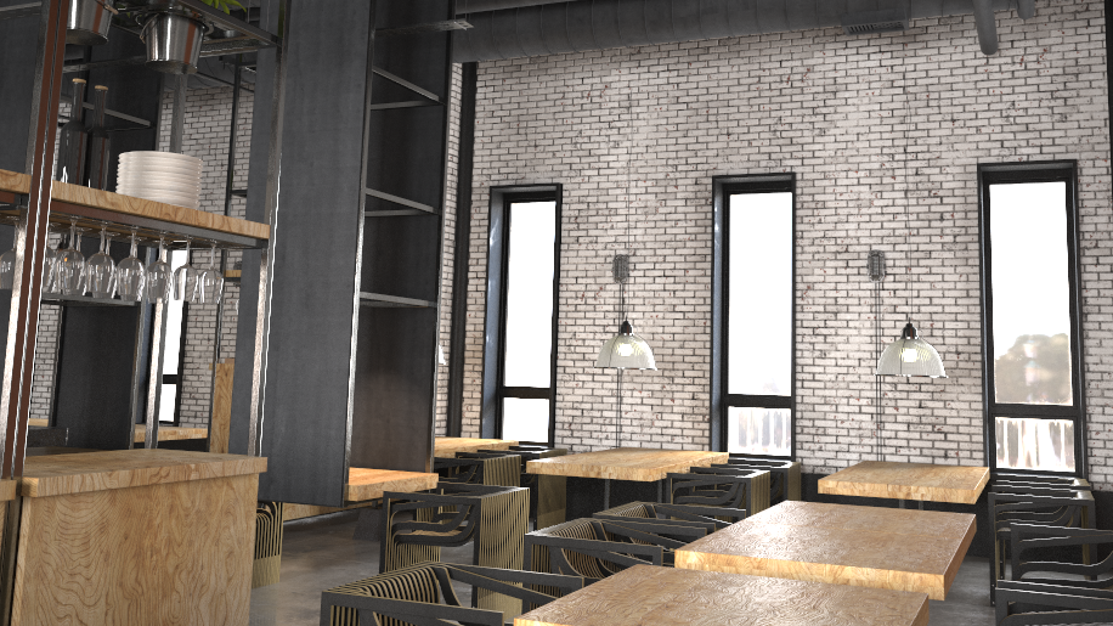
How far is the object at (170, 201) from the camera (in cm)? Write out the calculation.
Opposite edges: (116, 193), (199, 194)
True size: about 34.9 cm
Apparent size = sqrt((199 - 116)^2 + (194 - 193)^2) = 83 px
Focal length: about 1080 px
Depth = focal length * true size / apparent size = 1080 * 34.9 / 83 = 454.1 cm
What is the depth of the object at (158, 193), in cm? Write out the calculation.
Opposite edges: (116, 192), (199, 193)
True size: about 35.3 cm
Apparent size = sqrt((199 - 116)^2 + (193 - 192)^2) = 83 px
Depth = focal length * true size / apparent size = 1080 * 35.3 / 83 = 459.3 cm
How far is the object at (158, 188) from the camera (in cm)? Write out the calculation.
Opposite edges: (116, 192), (200, 189)
True size: about 35.5 cm
Apparent size = sqrt((200 - 116)^2 + (192 - 189)^2) = 84 px
Depth = focal length * true size / apparent size = 1080 * 35.5 / 84 = 456.4 cm
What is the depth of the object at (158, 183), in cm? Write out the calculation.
Opposite edges: (116, 186), (200, 182)
True size: about 35.8 cm
Apparent size = sqrt((200 - 116)^2 + (186 - 182)^2) = 84 px
Depth = focal length * true size / apparent size = 1080 * 35.8 / 84 = 460.3 cm
